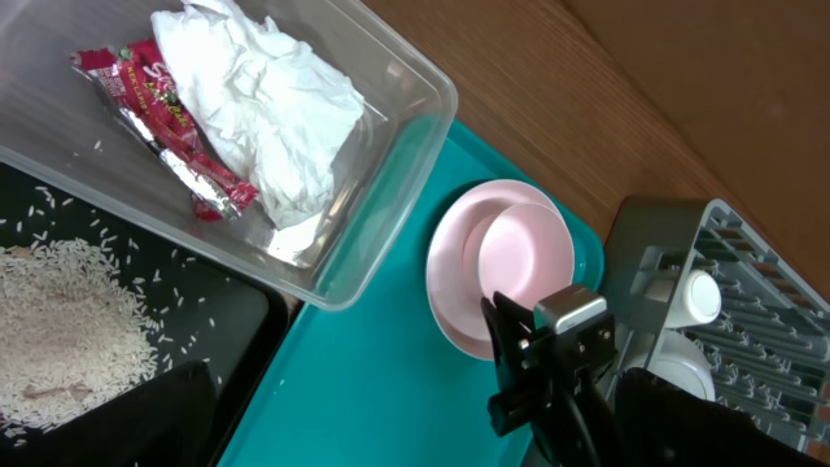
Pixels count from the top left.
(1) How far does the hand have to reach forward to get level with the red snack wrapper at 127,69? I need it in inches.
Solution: 8.6 inches.
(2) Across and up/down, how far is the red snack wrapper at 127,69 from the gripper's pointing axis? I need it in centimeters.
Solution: Left 18.8 centimeters; up 4.9 centimeters.
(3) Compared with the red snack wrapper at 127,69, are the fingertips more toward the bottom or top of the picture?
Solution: Bottom.
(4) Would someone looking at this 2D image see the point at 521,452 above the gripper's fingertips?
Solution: No.
